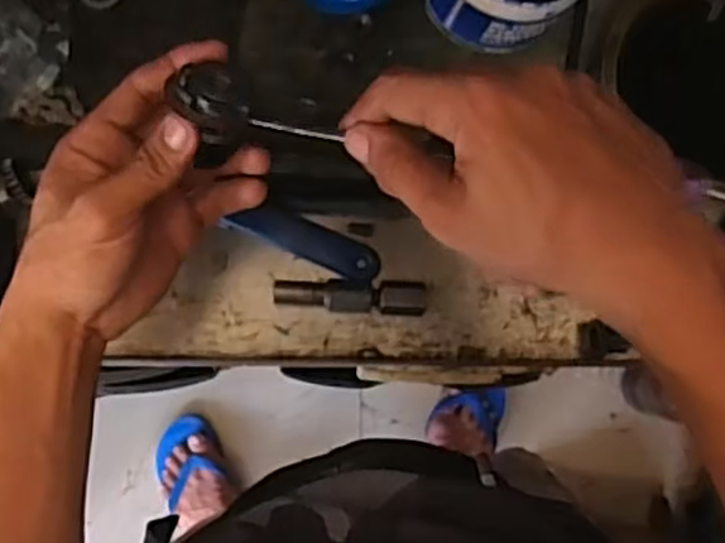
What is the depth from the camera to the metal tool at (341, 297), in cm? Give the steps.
Opposite edges: (273, 296), (428, 298)
Real span across the line of sight: about 9.6 cm
Span in pixels = sqrt((428 - 273)^2 + (298 - 296)^2) = 155 px
Focal length: about 850 px
Depth = focal length * real span / span in pixels = 850 * 9.6 / 155 = 52.6 cm
